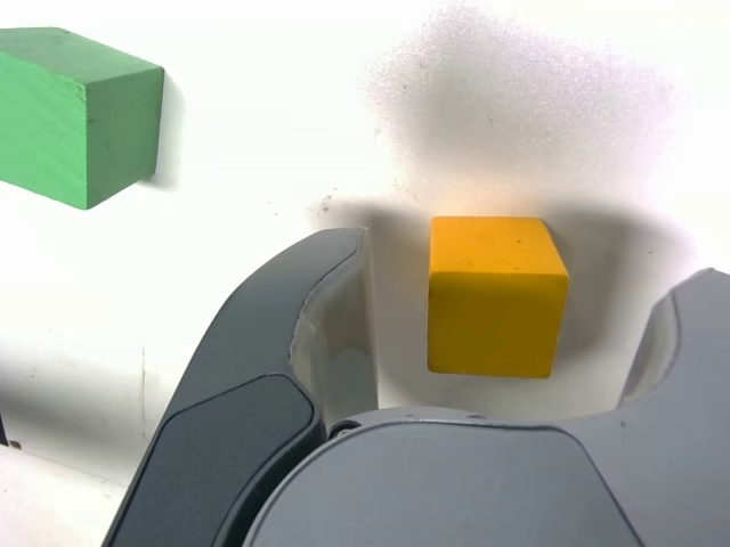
Give the range difference of point <397, 198> relative to point <439, 345>. (in centimetres) Answer: 3.6 cm
Work out how far the yellow cube at <499, 294> is from the camera's viewpoint. (in centimetres) Answer: 11.8 cm
Does point <553, 100> or point <318, 170> sit farther from the camera? Answer: point <318, 170>
Using depth, how far is point <32, 184> from the yellow cube at <499, 294>? (in centimetres) Answer: 14.4 cm
Could you estimate how far point <326, 217> is from the camera? (in centimetres) Answer: 17.1 cm
For this image, determine the depth of point <32, 184>. (in centimetres) Answer: 13.7 cm
Depth reading at point <242, 294>? (in centimetres) Answer: 9.4 cm
